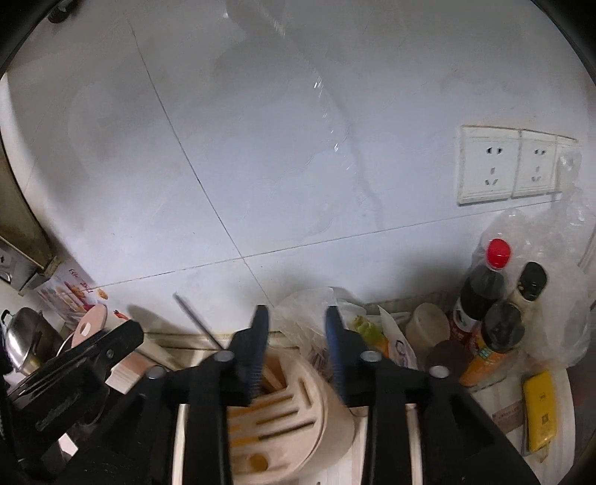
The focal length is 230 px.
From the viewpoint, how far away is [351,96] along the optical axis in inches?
5.63

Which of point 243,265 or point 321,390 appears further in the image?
point 243,265

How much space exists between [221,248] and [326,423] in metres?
0.212

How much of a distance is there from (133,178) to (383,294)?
0.347 metres

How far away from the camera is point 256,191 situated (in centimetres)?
20.8

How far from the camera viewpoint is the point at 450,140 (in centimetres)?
15.5

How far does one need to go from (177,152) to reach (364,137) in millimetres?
165

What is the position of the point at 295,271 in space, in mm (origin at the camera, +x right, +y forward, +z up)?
(-3, 282, -23)

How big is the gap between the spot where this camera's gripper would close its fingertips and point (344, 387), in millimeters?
67

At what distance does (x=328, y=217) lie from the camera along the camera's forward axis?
0.738 ft

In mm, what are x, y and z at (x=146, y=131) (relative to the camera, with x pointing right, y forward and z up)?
(-141, 159, 112)

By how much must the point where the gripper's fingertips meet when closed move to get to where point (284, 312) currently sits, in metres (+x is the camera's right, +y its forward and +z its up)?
(-0.020, 0.170, -0.043)

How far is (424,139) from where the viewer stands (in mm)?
160

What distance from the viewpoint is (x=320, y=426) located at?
138 mm

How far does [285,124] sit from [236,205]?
93 millimetres

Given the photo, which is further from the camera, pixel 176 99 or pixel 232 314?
pixel 232 314

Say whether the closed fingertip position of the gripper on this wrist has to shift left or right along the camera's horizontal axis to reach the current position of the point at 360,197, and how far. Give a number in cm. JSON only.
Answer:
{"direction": "right", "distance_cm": 5.7}

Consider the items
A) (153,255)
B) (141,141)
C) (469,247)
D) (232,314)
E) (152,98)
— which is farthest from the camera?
(232,314)

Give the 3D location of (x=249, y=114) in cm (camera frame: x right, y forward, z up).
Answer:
(-3.9, 15.7, 10.9)

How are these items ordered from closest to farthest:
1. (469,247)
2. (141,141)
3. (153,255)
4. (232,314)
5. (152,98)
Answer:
1. (152,98)
2. (141,141)
3. (469,247)
4. (153,255)
5. (232,314)

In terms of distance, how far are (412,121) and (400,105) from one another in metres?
0.017

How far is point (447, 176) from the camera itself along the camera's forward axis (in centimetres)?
18.1

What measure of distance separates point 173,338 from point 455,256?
22.48 inches

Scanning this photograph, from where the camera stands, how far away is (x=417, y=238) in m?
0.236

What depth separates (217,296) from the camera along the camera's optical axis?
0.328 metres

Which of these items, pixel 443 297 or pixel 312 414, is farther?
pixel 443 297

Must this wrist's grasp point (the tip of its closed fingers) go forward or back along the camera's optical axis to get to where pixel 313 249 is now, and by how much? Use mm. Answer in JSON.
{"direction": "forward", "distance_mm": 127}
